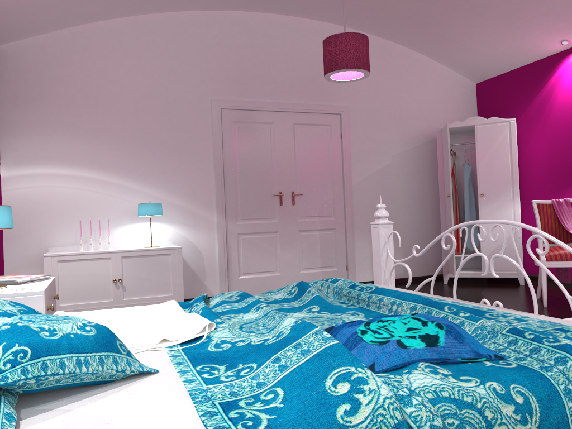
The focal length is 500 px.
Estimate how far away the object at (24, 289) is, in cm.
234.5
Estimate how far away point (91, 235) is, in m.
4.46
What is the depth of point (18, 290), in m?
2.37
